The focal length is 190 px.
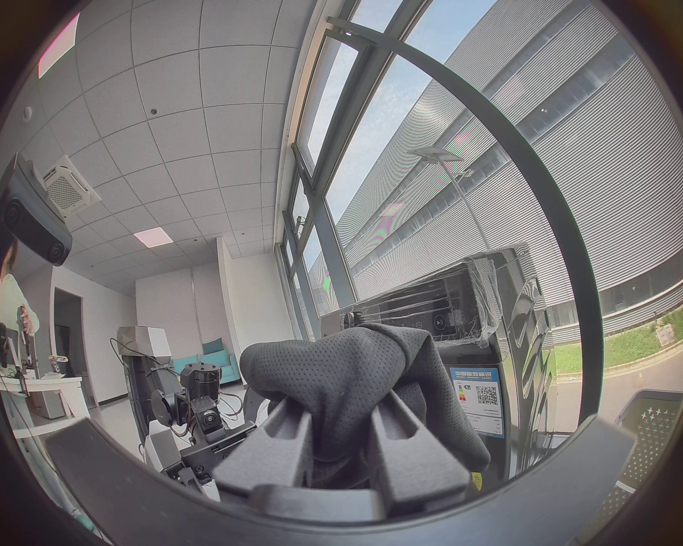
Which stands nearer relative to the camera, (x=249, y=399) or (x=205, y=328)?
(x=249, y=399)

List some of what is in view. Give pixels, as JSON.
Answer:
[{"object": "cloth", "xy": [342, 369]}]

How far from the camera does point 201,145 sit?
1.58 meters

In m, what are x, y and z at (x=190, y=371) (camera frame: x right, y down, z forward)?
(-0.228, 0.147, 0.209)

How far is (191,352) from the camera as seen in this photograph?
3.51 metres

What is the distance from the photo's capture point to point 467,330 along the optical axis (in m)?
0.17

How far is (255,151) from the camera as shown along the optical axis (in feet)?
6.61

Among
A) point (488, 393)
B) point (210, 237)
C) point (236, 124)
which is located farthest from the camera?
point (210, 237)

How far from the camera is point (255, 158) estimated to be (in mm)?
2122

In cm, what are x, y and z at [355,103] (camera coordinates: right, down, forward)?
(9.6, -115.1, 96.8)

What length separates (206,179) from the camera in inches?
81.91

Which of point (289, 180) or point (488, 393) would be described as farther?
point (289, 180)

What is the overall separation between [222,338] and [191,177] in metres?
3.58

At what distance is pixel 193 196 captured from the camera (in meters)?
2.25

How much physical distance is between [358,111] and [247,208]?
9.030ft

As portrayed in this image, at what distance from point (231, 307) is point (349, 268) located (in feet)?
9.60

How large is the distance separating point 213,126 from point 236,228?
2342 millimetres

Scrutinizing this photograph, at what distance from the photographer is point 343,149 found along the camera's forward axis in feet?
4.28
